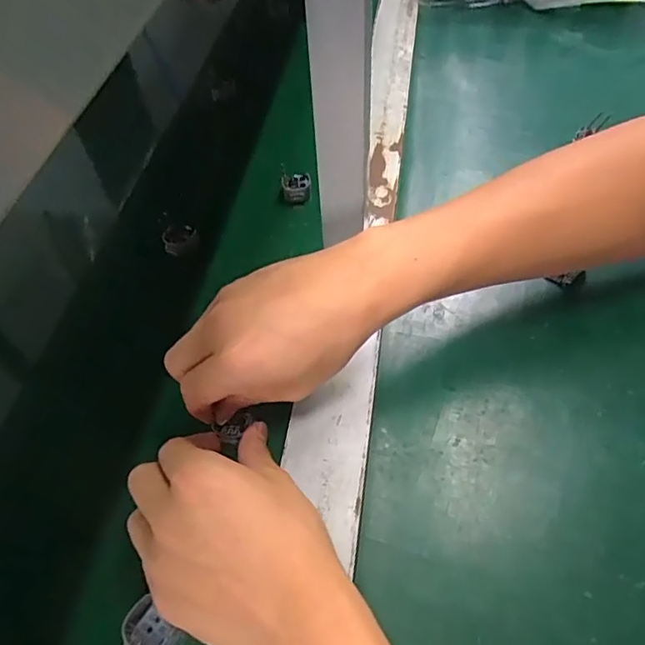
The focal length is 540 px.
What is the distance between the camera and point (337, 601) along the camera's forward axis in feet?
0.742

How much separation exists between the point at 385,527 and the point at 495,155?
13.28 inches

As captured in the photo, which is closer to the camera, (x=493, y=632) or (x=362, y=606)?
(x=362, y=606)

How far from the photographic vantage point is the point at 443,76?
0.578 m

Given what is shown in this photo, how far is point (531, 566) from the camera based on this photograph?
278mm

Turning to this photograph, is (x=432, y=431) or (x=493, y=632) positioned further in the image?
(x=432, y=431)

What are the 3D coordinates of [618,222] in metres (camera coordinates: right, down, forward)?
(0.159, -0.054, 0.290)

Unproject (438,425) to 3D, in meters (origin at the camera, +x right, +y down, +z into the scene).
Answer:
(0.070, 0.062, 0.327)

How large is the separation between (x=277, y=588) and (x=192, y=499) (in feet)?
0.179

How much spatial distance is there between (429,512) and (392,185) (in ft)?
0.904

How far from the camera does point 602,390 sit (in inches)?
13.13

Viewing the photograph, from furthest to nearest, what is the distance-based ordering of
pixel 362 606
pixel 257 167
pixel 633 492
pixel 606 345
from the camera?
pixel 257 167
pixel 606 345
pixel 633 492
pixel 362 606

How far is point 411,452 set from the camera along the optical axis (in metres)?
0.318

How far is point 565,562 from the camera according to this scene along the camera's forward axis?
278mm

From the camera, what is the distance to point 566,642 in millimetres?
256

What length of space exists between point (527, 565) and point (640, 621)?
54 millimetres

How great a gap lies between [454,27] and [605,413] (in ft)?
1.700

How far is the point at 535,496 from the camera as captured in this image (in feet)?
0.981

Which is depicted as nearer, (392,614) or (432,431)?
(392,614)

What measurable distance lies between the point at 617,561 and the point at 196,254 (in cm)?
35.1

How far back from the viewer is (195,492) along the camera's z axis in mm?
248

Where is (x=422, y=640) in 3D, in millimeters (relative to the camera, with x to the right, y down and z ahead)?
(49, 154, 262)

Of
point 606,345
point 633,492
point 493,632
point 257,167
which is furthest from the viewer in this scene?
point 257,167
